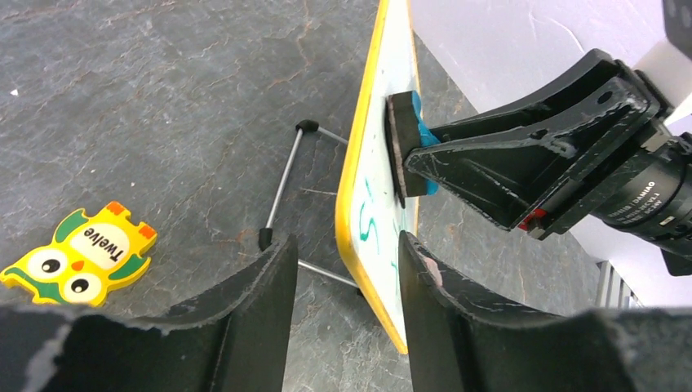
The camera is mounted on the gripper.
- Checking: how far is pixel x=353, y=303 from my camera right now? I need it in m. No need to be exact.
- About 0.32 metres.
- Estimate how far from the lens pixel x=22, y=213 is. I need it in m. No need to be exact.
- About 0.22 metres.
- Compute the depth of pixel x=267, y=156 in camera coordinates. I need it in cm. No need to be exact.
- About 33 centimetres.
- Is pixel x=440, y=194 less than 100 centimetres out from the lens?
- Yes.
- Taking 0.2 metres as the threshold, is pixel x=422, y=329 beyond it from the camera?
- No.
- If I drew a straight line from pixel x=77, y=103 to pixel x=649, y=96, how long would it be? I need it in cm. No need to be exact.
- About 36 centimetres.
